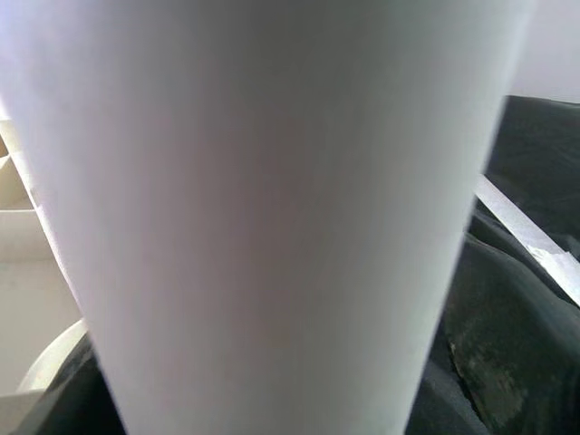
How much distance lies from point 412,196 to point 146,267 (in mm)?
40

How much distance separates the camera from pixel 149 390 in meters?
0.061

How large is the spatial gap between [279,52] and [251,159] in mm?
13

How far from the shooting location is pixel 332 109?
1.78 inches

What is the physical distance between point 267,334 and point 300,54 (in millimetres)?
39

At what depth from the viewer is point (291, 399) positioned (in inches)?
2.39

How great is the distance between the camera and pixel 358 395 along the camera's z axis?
0.064 meters

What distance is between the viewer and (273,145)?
1.77 inches

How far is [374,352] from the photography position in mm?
62

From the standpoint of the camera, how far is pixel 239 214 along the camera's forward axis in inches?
1.87

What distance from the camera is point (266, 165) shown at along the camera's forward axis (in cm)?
4.6

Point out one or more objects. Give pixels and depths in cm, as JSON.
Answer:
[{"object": "leg", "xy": [273, 199], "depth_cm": 4.7}]

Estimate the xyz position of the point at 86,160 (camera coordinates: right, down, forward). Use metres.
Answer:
(-0.027, -0.007, 0.049)

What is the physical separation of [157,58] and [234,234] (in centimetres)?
2.3

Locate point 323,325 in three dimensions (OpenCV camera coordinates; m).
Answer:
(0.005, 0.018, 0.057)

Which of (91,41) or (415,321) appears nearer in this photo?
(91,41)

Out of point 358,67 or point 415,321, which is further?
point 415,321
